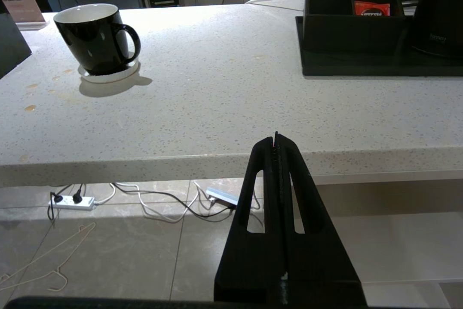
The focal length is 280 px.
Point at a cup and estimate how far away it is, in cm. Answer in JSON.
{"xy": [93, 39], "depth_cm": 40.1}
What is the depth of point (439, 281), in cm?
59.8
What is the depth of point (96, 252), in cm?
115.7
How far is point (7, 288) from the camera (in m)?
1.045
